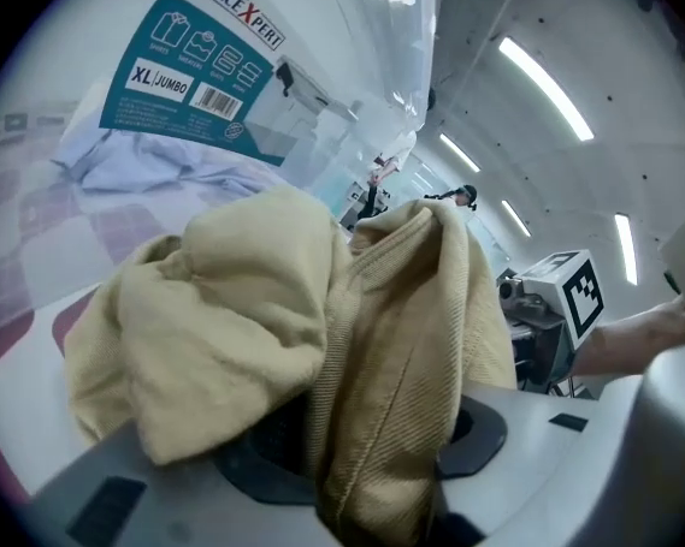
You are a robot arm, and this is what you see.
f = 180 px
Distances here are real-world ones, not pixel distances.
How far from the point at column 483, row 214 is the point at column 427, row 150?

Approximately 7.8 feet.

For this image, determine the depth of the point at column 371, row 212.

Roughly 10.0 feet.

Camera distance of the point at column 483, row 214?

Depth: 14.0 feet.

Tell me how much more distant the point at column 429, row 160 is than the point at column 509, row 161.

Depth difference is 4.4 feet.

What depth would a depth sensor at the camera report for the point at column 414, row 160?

It's 14.1 feet away.

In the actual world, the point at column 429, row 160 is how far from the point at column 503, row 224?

Close to 9.4 feet.

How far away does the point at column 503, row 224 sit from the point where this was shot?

13.5 feet or so.

